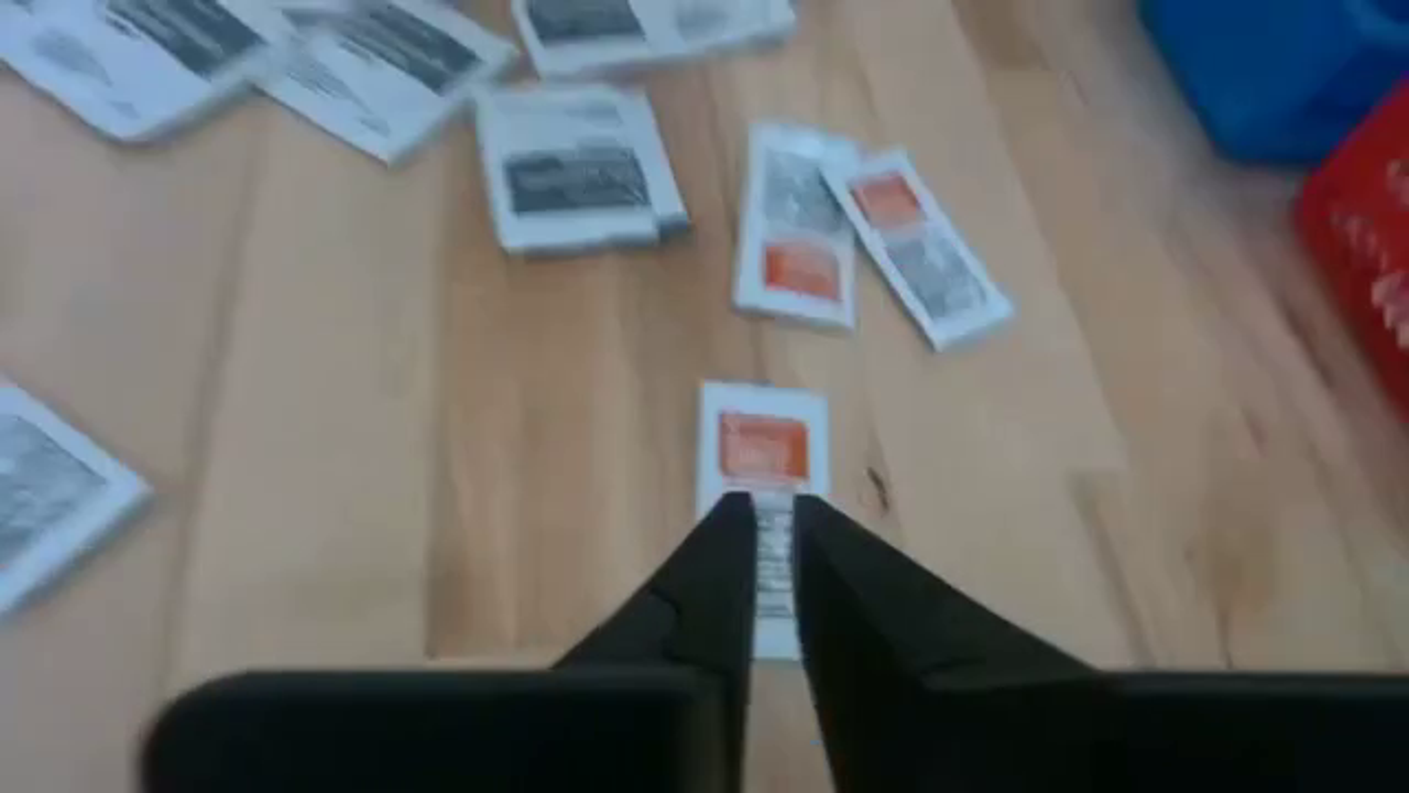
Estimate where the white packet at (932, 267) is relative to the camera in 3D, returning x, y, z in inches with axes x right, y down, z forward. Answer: (2.6, -1.5, 8.0)
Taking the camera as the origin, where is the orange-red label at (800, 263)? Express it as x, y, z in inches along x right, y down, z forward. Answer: (1.0, -1.5, 7.7)
